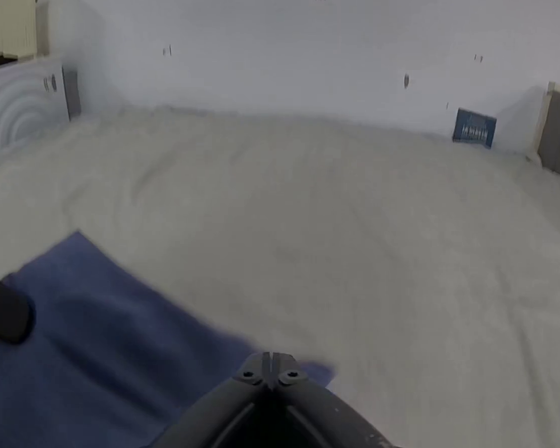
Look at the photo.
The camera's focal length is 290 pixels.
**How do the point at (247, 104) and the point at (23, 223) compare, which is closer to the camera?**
The point at (23, 223) is nearer.

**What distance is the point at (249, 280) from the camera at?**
I'd say 10.7 inches.

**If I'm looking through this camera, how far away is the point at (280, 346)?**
8.4 inches or so.

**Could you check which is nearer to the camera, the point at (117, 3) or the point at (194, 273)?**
That's the point at (194, 273).

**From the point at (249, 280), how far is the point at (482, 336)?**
roughly 9.3 inches

